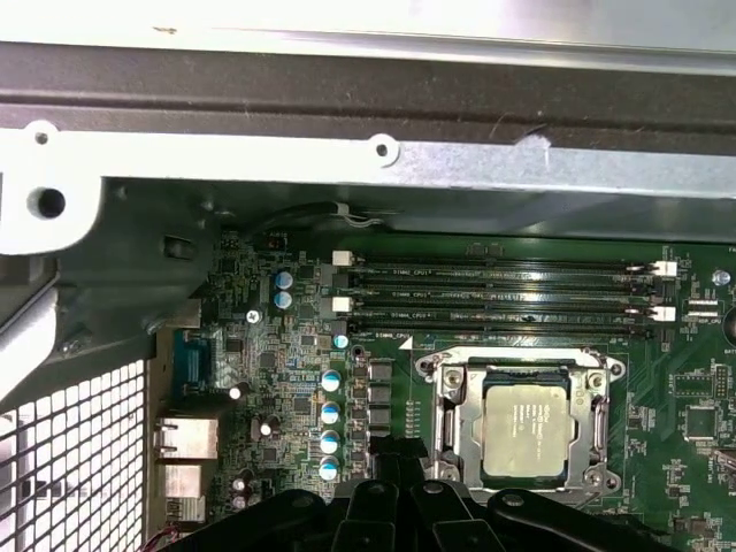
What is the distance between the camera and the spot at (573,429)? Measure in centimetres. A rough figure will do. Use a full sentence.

From the viewpoint of this photo, the spot at (573,429) is 21 centimetres away.

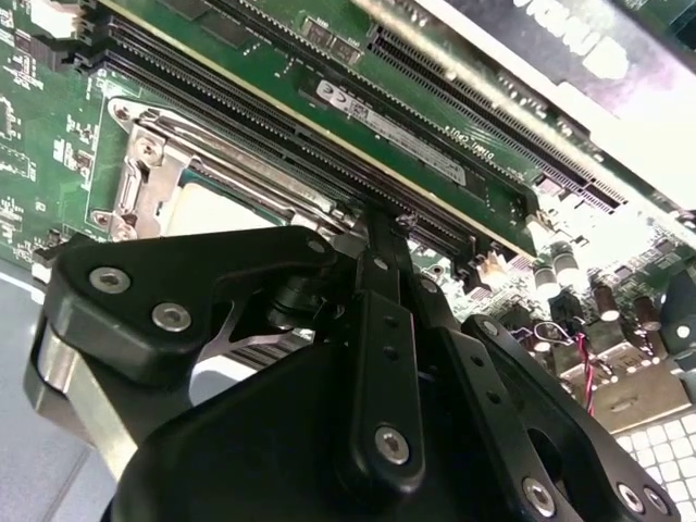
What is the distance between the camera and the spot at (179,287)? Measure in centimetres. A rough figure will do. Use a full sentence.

From the viewpoint of this photo, the spot at (179,287) is 8 centimetres away.

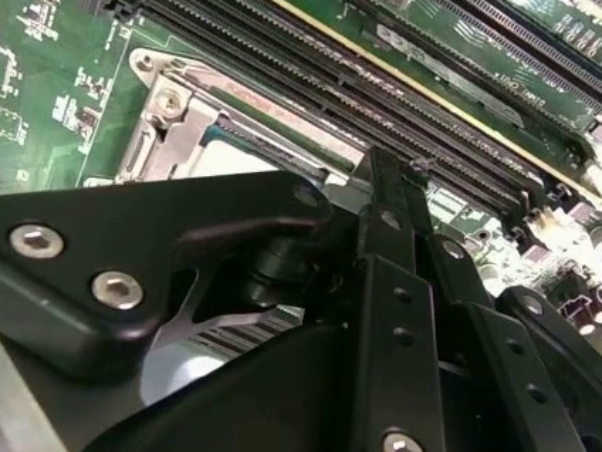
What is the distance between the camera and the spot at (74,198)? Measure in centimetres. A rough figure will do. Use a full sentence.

From the viewpoint of this photo, the spot at (74,198) is 8 centimetres away.

